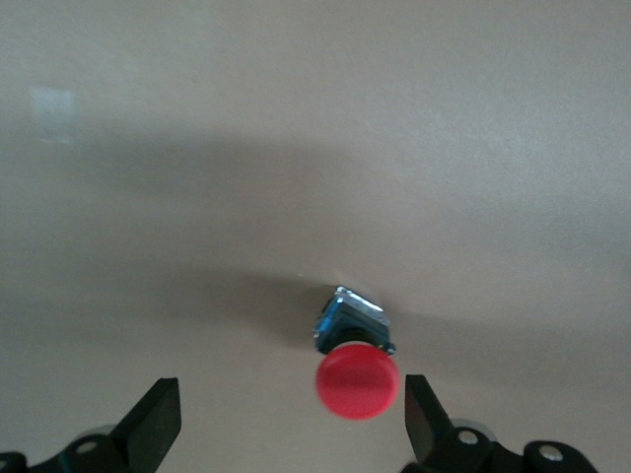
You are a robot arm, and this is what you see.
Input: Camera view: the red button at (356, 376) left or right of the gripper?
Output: right
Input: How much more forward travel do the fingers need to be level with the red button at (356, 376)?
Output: about 7 millimetres
